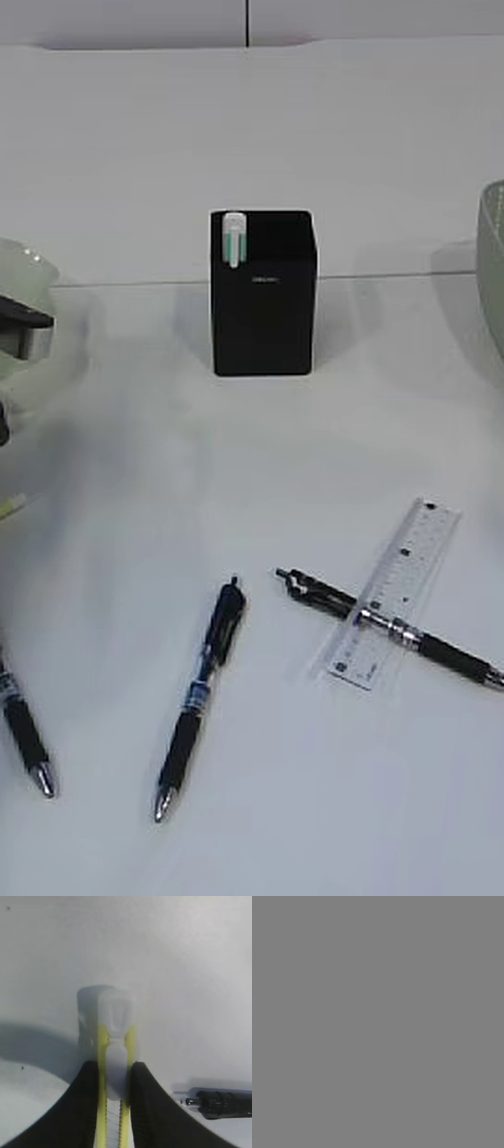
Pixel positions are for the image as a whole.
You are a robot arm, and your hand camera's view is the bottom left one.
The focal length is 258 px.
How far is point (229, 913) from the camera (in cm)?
10.7
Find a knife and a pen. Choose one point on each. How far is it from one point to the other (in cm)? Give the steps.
Knife: pixel (112, 1032), depth ~ 11.1 cm
Pen: pixel (235, 1103), depth ~ 13.7 cm
Offset across the image ~ 7.6 cm
Depth offset = 13.7 - 11.1 = 2.6 cm
Distance = sqrt(offset across the image**2 + depth offset**2) = sqrt(7.6**2 + 2.6**2) = 8.0 cm
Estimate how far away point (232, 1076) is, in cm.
14.0
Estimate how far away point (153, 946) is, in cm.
10.4
